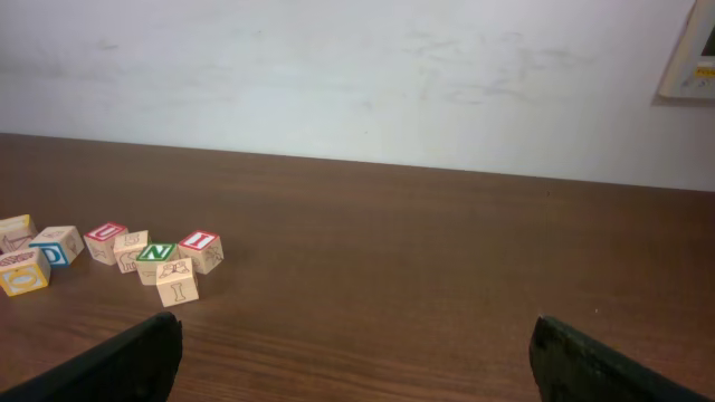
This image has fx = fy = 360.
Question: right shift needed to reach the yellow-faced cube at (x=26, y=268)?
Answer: No

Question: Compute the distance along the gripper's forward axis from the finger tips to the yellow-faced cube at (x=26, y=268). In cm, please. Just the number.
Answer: 20

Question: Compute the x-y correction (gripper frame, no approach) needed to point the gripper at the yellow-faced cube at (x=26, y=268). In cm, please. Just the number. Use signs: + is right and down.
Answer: -31, 13

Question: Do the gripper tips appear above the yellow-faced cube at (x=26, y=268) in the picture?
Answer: No

